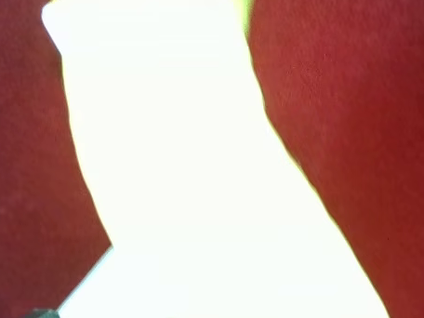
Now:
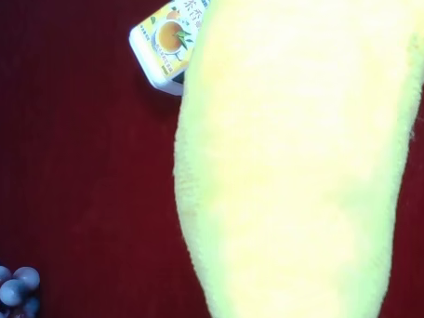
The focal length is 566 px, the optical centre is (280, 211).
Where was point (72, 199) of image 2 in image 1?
out of view
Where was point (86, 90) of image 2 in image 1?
[8, 81]
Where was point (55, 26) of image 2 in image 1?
out of view
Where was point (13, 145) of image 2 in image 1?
out of view
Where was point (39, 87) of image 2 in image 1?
out of view
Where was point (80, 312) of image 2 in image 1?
[9, 298]
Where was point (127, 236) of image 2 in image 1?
[54, 219]
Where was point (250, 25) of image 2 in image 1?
out of view
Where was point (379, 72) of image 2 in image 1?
out of view
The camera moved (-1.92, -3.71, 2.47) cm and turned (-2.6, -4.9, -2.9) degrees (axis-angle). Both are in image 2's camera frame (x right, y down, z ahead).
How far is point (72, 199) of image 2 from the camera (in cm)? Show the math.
Same point in image 1: out of view, so can't triangulate
Depth ≈ 40.4 cm
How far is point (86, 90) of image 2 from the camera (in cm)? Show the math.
Same point in image 1: (8, 81)
Lens distortion: small
With the camera's turn undone = (8, 81) rotated by (2.6, 4.9, 2.9) degrees = (70, 47)
Parallax in y = 47 - 90 = -43 px
Pixels from centre = 47 - 211 = -164 px
Depth = (focal length · move down - pixels from centre · move ahead) / parallax = (566 · (-3.71) - (-164) · 2.47) / (-43) = (-2099.86 - (-405.08)) / (-43) = -1694.78 / (-43) = 39.4 cm
